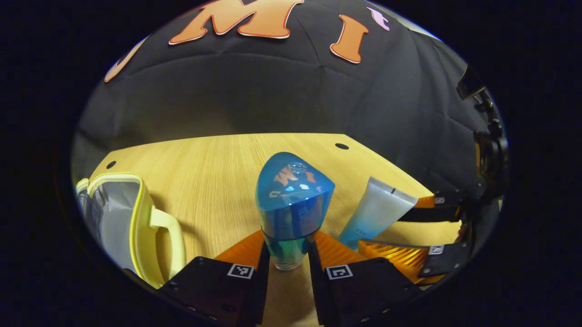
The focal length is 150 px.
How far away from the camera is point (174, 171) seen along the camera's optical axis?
0.805ft

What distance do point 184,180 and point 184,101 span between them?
0.271 m

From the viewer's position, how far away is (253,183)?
268 millimetres

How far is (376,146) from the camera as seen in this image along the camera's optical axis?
752 mm

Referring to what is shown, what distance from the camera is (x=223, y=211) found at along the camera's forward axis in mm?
195

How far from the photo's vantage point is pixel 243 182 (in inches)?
10.42

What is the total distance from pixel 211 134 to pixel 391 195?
0.495 metres

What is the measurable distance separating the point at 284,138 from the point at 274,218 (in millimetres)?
440

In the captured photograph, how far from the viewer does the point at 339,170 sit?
0.354m

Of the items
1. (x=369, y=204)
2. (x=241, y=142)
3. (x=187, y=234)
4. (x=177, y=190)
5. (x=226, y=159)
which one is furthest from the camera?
(x=241, y=142)

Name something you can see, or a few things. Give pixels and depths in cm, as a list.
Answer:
- upright blue bottle [291,209]: 6.5 cm

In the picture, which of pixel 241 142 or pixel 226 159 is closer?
pixel 226 159

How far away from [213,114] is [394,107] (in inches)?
35.58

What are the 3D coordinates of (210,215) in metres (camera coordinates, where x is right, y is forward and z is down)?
(-0.123, 0.183, 0.087)

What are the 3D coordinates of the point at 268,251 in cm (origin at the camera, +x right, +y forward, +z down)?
(-1.8, 9.6, 7.9)

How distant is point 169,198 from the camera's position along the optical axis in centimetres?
18.5

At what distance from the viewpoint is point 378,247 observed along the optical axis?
9.9cm
